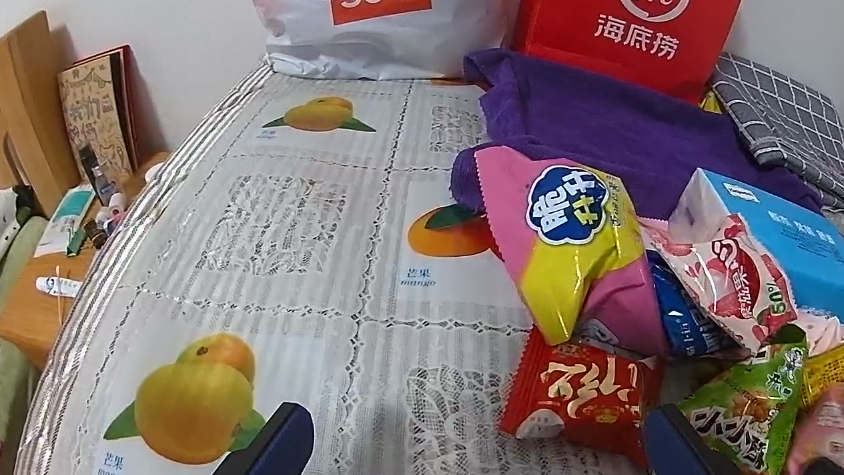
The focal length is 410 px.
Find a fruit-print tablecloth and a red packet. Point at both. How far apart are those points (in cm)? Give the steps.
Fruit-print tablecloth: pixel (301, 255), depth ~ 19.8 cm
Red packet: pixel (581, 395), depth ~ 15.0 cm
Difference across the image ~ 14.4 cm
Depth difference = 19.8 - 15.0 = 4.8 cm
Total distance = sqrt(difference across the image**2 + depth difference**2) = sqrt(14.4**2 + 4.8**2) = 15.2 cm
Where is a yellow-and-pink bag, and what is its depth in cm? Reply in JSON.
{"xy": [568, 242], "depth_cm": 16.0}
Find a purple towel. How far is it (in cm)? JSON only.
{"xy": [588, 122], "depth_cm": 35.6}
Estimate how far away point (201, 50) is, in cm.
40.5
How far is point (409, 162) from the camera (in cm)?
26.5
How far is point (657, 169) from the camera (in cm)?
32.2
